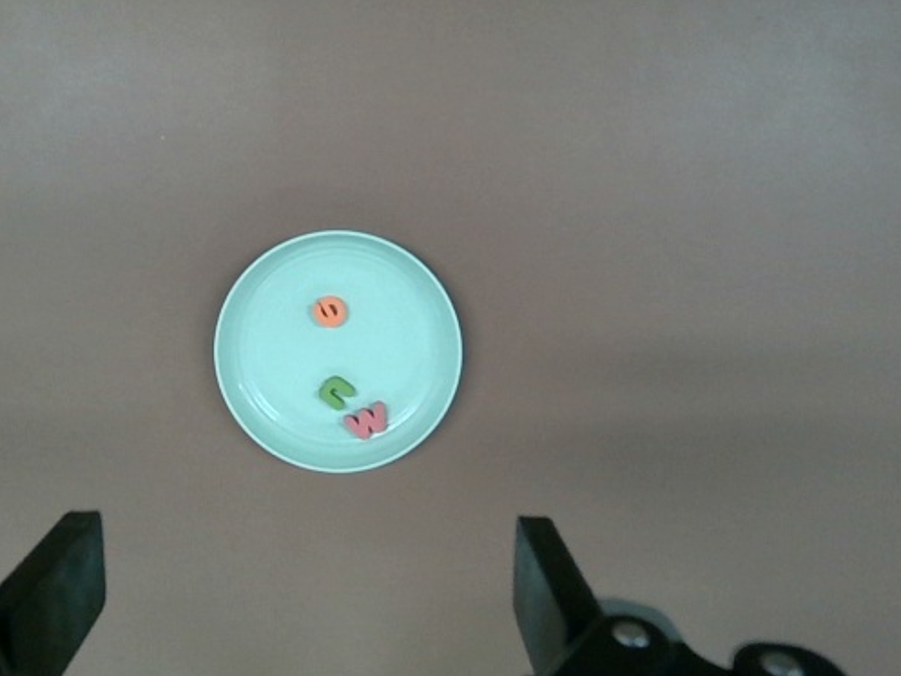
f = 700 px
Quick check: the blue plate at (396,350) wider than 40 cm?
No
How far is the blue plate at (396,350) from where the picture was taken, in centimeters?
Around 58 cm.
